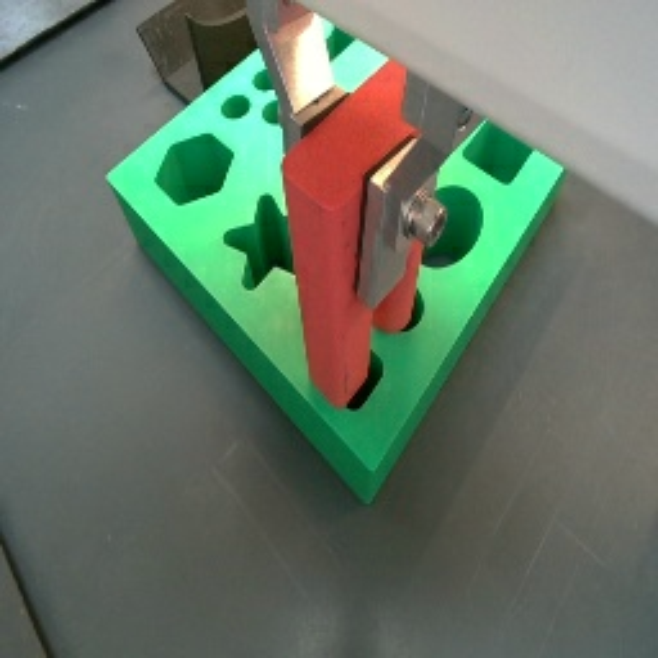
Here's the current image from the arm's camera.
**Question:** Please determine whether the point at <70, 595> is closer to the camera than the point at <116, 150>.
**Answer:** Yes

**Question:** Do you think the point at <535, 86> or the point at <651, 268> is closer to the camera? Reply in plain English.
**Answer:** It's the point at <535, 86>.

**Question:** What's the range from the camera to the point at <181, 258>, in cm? Roughly is fine. Reply in plain English.
**Answer:** Roughly 24 centimeters from the viewpoint.

**Question:** distance the point at <178, 548> and the point at <181, 258>
Report lengths in cm. Roughly is fine. Reply in plain English.
**Answer:** Just about 12 centimeters.

**Question:** Depth to the point at <178, 548>, please. Report lengths in cm. Roughly is fine. Reply in plain English.
**Answer:** The point at <178, 548> sits about 22 centimeters away.

**Question:** So how far away from us is the point at <50, 438> in this picture, in cm? Roughly is fine. Reply in plain English.
**Answer:** About 25 centimeters from the camera.

